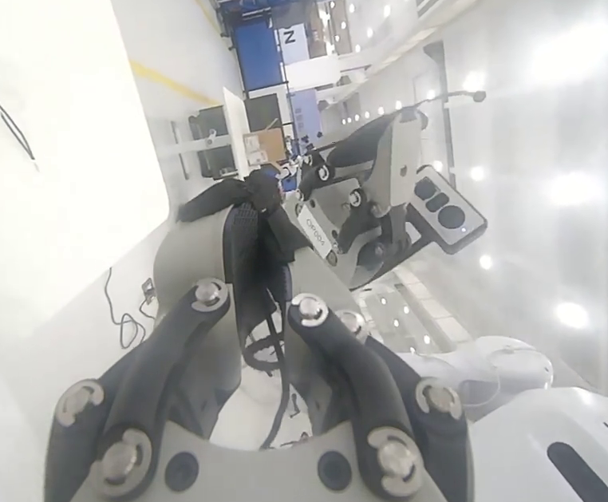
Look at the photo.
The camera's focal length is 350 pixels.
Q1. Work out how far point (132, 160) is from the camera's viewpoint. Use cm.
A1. ~57.9 cm

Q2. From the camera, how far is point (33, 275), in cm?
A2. ~33.5 cm

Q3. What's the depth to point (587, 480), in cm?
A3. ~36.5 cm

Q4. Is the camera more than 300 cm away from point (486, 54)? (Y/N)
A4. Y

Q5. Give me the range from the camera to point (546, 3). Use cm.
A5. ~429.6 cm

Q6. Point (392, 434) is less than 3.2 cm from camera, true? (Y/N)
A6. N

